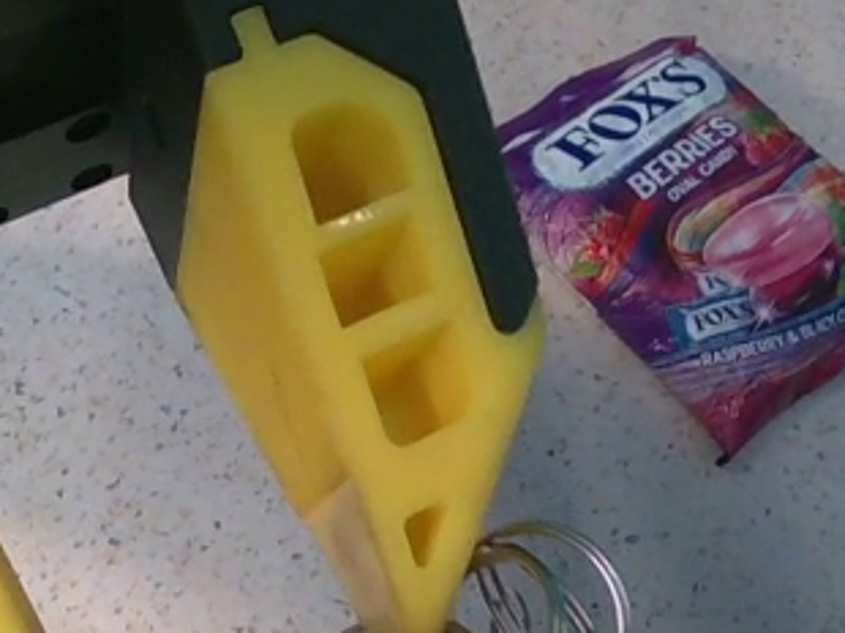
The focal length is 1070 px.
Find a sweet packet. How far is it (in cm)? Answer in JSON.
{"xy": [726, 249], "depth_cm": 39.7}
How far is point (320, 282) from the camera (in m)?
0.103
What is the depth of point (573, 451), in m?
0.388
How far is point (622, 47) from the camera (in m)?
0.476
